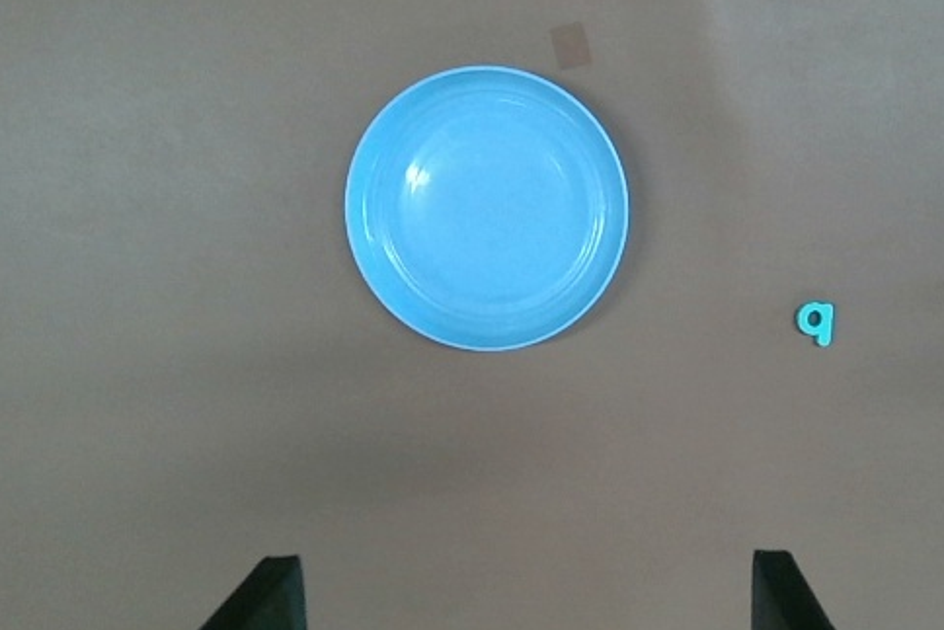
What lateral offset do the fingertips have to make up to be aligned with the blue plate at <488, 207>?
Left 5.6 cm
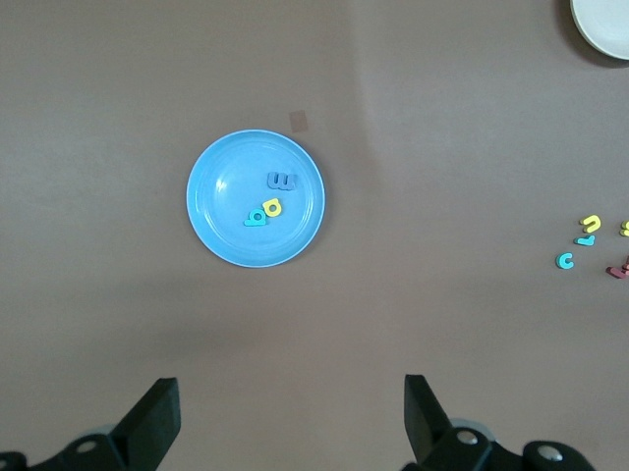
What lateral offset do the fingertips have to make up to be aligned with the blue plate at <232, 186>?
Left 11.6 cm
